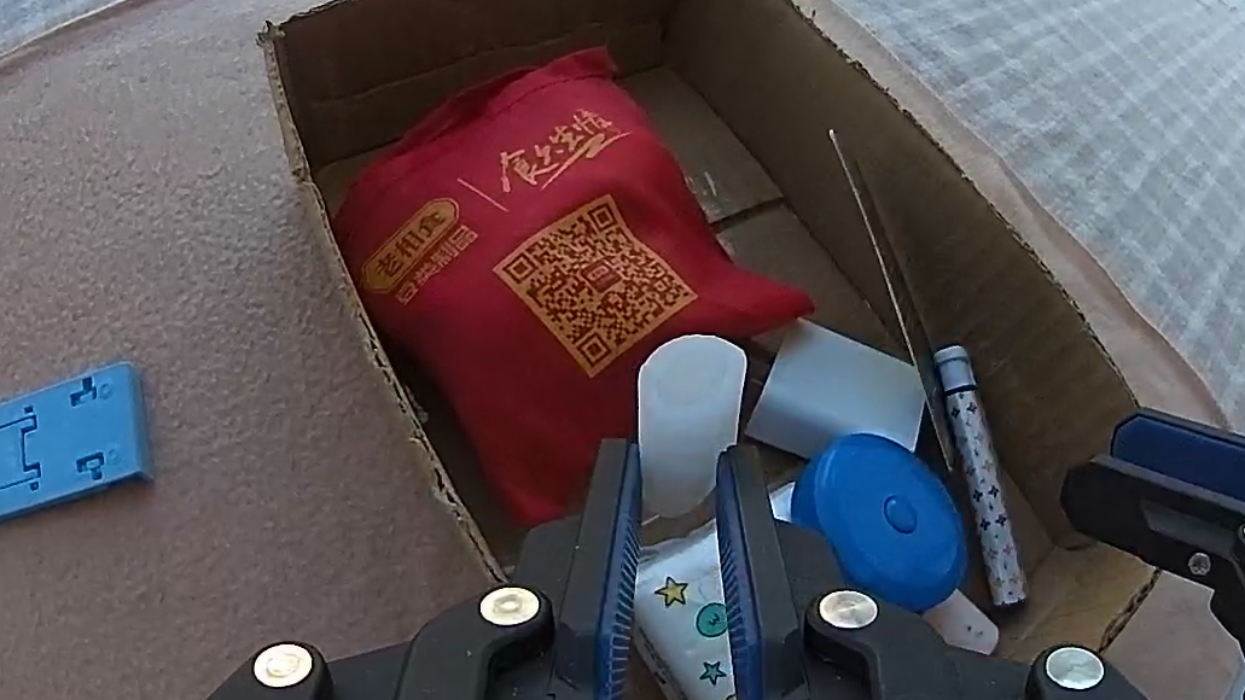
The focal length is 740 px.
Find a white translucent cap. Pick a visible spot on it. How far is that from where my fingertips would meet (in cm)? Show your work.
Where the fingertips would meet: at (677, 460), depth ~ 13.1 cm
White translucent cap: at (690, 410), depth ~ 11.8 cm
Forward = object depth - fingertip depth = 11.8 - 13.1 = -1.3 cm
Right of the fingertips ~ 0.2 cm
Down from the fingertips ~ -1.2 cm
Total distance = sqrt(forward**2 + right**2 + down**2) = sqrt((-1.3)**2 + 0.2**2 + (-1.2)**2) = 1.8 cm
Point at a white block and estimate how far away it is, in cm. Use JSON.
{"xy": [838, 398], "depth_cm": 20.0}
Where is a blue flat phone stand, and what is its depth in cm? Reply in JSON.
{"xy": [50, 443], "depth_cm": 15.4}
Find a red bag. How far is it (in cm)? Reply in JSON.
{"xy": [554, 278], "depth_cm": 17.4}
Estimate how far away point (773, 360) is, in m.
0.208
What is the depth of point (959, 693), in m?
0.064
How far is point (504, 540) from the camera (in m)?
0.184
